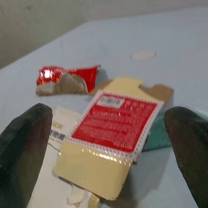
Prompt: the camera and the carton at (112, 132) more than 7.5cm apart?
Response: yes

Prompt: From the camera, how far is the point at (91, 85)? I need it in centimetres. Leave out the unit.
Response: 28

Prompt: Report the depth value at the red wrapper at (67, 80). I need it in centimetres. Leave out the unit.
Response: 29

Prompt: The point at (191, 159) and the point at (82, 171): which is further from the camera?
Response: point at (82, 171)

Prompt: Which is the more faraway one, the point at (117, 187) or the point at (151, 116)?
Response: point at (151, 116)

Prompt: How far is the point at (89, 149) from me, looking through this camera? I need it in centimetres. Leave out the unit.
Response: 17

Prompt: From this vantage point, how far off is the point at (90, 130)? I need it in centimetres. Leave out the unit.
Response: 19

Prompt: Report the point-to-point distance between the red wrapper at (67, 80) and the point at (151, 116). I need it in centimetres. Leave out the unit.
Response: 17

